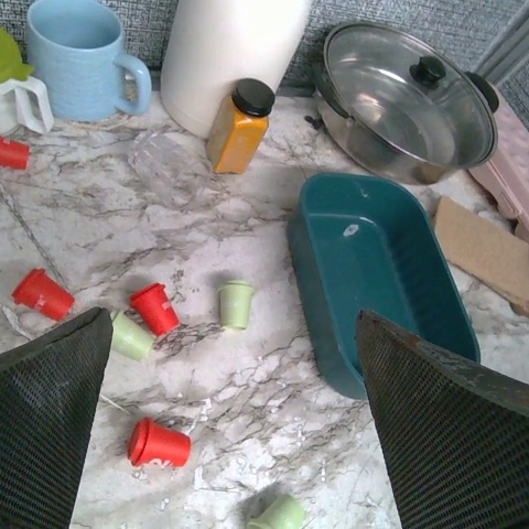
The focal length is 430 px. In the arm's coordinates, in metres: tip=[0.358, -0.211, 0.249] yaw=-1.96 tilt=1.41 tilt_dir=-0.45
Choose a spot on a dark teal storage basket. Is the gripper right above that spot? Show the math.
Dark teal storage basket: pixel (363, 243)
Where the gripper would land: (134, 425)
Offset right in the image: about 0.251 m
Offset up in the image: about 0.227 m
Image right, in the arm's axes = (cos(yaw), sin(yaw)) = (cos(-1.96), sin(-1.96)) = (-0.379, -0.925)
Image up, in the arm's axes = (-sin(yaw), cos(yaw)) = (0.925, -0.379)
Move = offset right * image right + offset up * image up = 0.251 * (-0.379, -0.925) + 0.227 * (0.925, -0.379) = (0.115, -0.318) m
New position = tip + move = (0.358, -0.211) + (0.115, -0.318) = (0.473, -0.529) m
Distance to move = sqrt(0.115^2 + (-0.318)^2) = 0.338 m
Lined up (within 0.02 m)? 0.338 >= 0.02, so no
